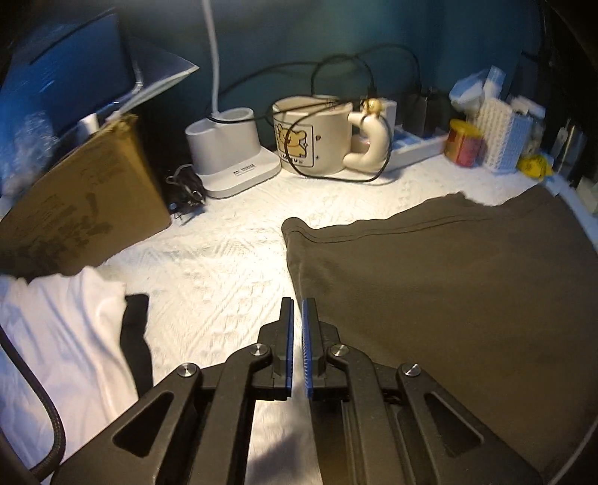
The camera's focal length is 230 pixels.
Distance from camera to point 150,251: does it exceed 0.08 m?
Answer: Yes.
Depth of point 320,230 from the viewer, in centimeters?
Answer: Maybe 19.7 cm.
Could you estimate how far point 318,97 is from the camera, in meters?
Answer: The camera is 0.249 m from point 318,97.
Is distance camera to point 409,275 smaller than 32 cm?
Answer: Yes.
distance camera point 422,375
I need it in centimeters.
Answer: About 6.1 cm.
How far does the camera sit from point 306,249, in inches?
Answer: That's 7.0 in.
